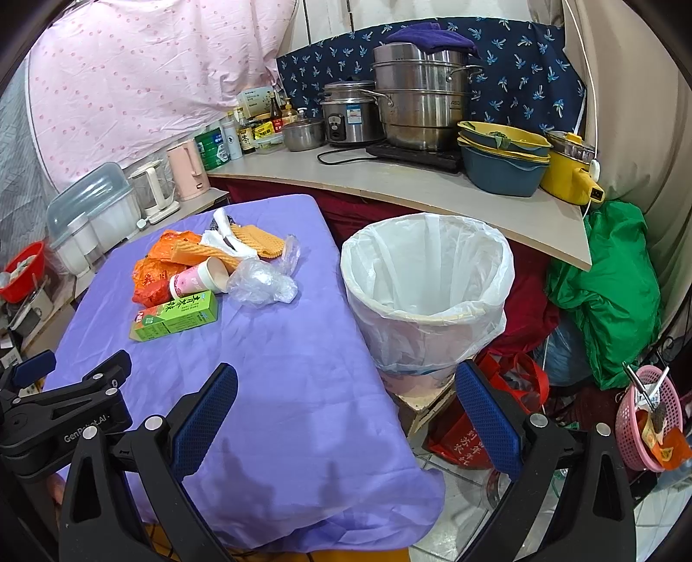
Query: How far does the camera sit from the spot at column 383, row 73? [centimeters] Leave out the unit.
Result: 52.4
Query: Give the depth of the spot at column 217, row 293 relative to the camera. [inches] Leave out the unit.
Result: 14.7
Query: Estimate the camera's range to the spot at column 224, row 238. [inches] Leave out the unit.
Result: 15.9
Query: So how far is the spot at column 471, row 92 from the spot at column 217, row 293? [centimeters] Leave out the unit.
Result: 76.8
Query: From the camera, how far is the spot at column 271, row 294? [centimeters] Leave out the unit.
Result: 34.2
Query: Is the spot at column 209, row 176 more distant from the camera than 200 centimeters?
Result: No.
